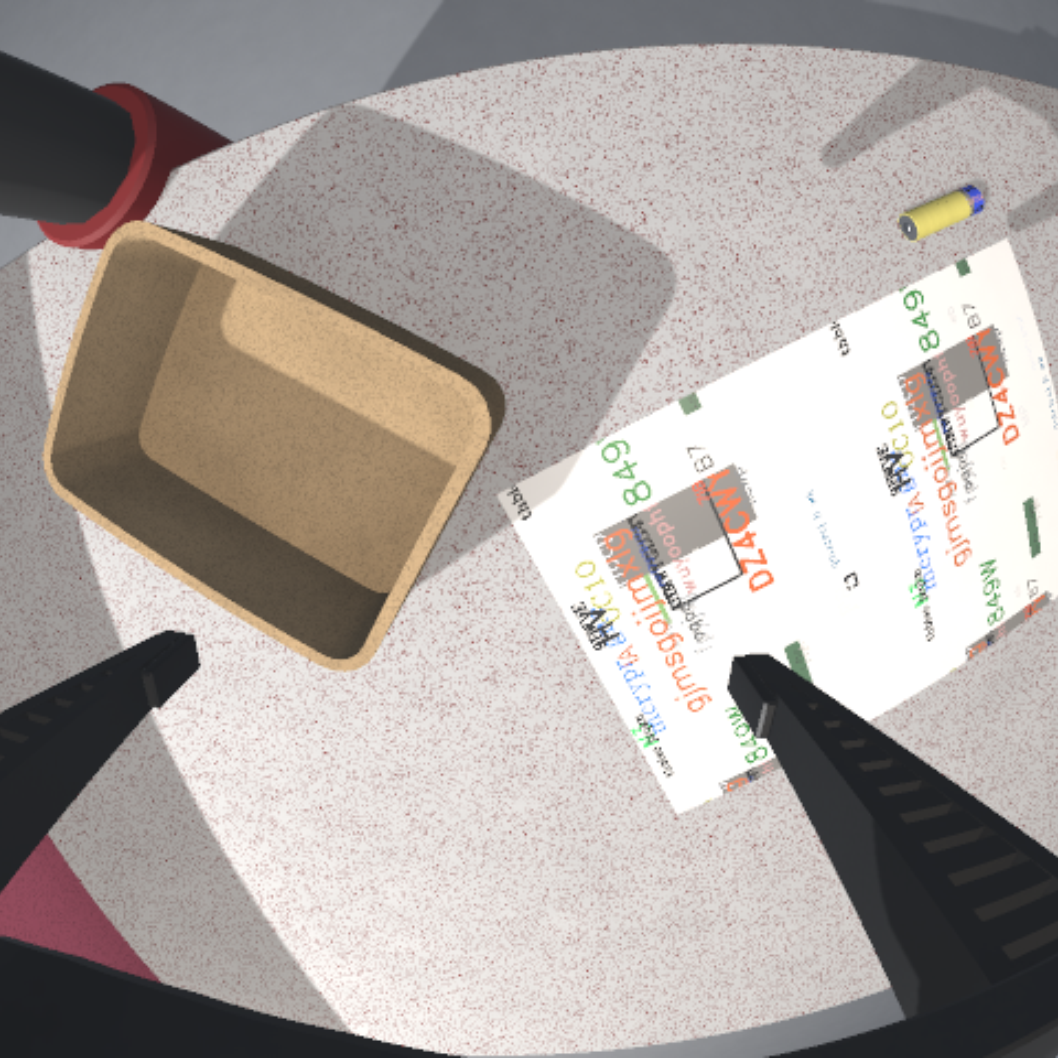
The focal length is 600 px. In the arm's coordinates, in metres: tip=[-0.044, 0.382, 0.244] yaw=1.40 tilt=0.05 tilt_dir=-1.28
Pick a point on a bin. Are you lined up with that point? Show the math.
Bin: pixel (263, 437)
Where the gripper would land: (513, 471)
Error right in the picture: about -0.115 m
Error up in the picture: about 0.015 m
Picture right, in the arm's axes = (cos(yaw), sin(yaw)) = (cos(1.40), sin(1.40)) = (0.170, 0.985)
Picture up, in the arm's axes = (-sin(yaw), cos(yaw)) = (-0.985, 0.170)
Move = error right * picture right + error up * picture up = -0.115 * (0.170, 0.985) + 0.015 * (-0.985, 0.170) = (-0.034, -0.111) m
New position = tip + move = (-0.044, 0.382) + (-0.034, -0.111) = (-0.078, 0.271) m
Distance to move = sqrt((-0.034)^2 + (-0.111)^2) = 0.116 m
Lined up (within 0.02 m)? 0.116 >= 0.02, so no
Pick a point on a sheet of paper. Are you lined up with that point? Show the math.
Sheet of paper: pixel (816, 521)
Where the gripper would land: (513, 471)
Error right in the picture: about 0.142 m
Error up in the picture: about -0.016 m
Picture right, in the arm's axes = (cos(yaw), sin(yaw)) = (cos(1.40), sin(1.40)) = (0.170, 0.985)
Picture up, in the arm's axes = (-sin(yaw), cos(yaw)) = (-0.985, 0.170)
Move = error right * picture right + error up * picture up = 0.142 * (0.170, 0.985) + (-0.016) * (-0.985, 0.170) = (0.040, 0.137) m
New position = tip + move = (-0.044, 0.382) + (0.040, 0.137) = (-0.004, 0.519) m
Distance to move = sqrt(0.040^2 + 0.137^2) = 0.143 m
Lined up (within 0.02 m)? 0.143 >= 0.02, so no
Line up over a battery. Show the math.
Battery: pixel (942, 212)
Where the gripper would land: (513, 471)
Error right in the picture: about 0.193 m
Error up in the picture: about 0.136 m
Picture right, in the arm's axes = (cos(yaw), sin(yaw)) = (cos(1.40), sin(1.40)) = (0.170, 0.985)
Picture up, in the arm's axes = (-sin(yaw), cos(yaw)) = (-0.985, 0.170)
Move = error right * picture right + error up * picture up = 0.193 * (0.170, 0.985) + 0.136 * (-0.985, 0.170) = (-0.101, 0.213) m
New position = tip + move = (-0.044, 0.382) + (-0.101, 0.213) = (-0.145, 0.595) m
Distance to move = sqrt((-0.101)^2 + 0.213^2) = 0.236 m
Lined up before moving (within 0.02 m)? 0.236 >= 0.02, so no
